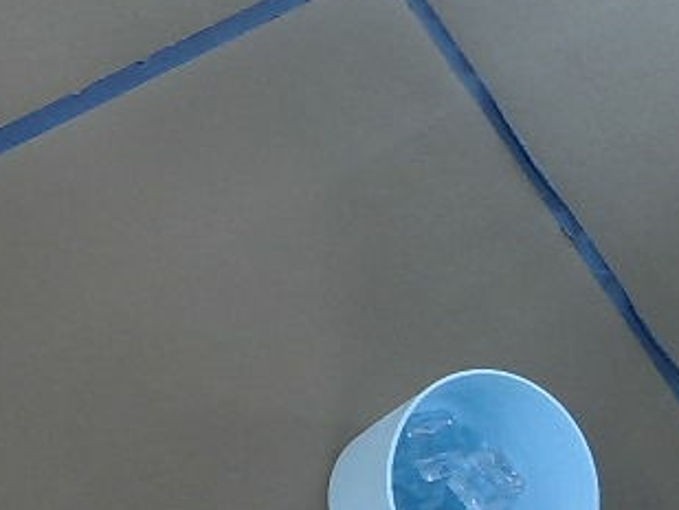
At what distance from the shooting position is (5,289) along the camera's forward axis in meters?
0.38

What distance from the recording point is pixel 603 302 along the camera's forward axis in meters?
0.47

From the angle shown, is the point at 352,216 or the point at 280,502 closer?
the point at 280,502

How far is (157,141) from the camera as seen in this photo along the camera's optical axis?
0.41 meters

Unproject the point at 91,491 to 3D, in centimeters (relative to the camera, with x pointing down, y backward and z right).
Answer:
(8.7, -36.8, -9.1)

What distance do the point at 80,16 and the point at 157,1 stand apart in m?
0.04

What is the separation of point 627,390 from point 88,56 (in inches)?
10.81

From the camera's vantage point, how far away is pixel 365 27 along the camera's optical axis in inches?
18.43

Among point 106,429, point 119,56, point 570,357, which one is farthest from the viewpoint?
point 570,357

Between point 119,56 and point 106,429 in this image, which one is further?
point 119,56

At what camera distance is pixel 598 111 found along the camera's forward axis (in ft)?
1.65

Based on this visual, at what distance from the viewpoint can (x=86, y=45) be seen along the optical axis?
41.6cm

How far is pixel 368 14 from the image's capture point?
47.0cm

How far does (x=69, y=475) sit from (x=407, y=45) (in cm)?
24.4

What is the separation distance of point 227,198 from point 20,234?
8.5 cm

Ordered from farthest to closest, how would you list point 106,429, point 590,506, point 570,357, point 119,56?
1. point 570,357
2. point 119,56
3. point 106,429
4. point 590,506

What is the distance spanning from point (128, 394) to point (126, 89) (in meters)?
0.13

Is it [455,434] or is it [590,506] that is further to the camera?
[455,434]

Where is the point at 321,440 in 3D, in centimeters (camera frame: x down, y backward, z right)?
(7.4, -40.6, -0.7)

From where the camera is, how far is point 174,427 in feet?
1.27

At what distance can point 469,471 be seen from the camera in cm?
38.3

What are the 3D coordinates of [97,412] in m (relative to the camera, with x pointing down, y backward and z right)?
(0.059, -0.377, -0.090)

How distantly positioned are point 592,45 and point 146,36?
222 mm
